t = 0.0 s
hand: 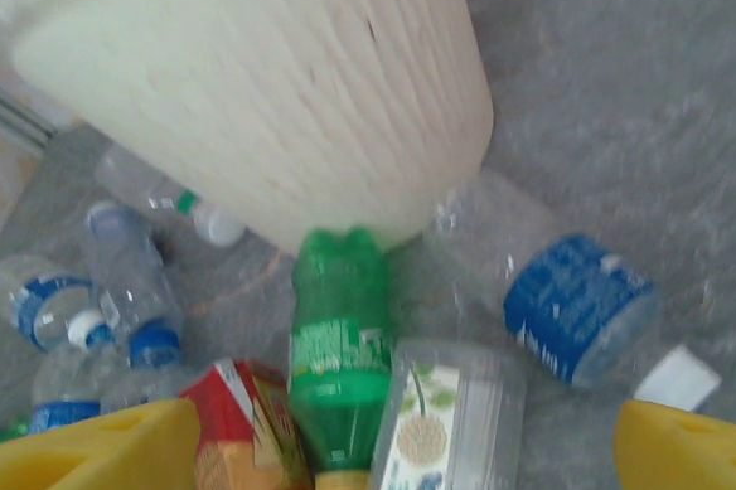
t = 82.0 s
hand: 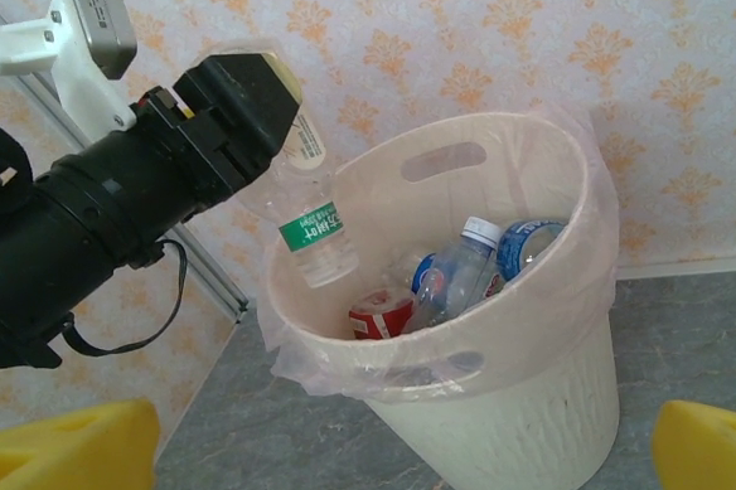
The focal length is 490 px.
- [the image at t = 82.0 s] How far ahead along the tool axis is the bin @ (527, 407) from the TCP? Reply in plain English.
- About 19.4cm along the axis.
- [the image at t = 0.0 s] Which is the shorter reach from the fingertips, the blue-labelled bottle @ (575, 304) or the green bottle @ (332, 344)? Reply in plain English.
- The blue-labelled bottle is nearer.
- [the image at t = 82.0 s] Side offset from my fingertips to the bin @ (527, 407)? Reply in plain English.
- It comes to 8.6cm to the right.
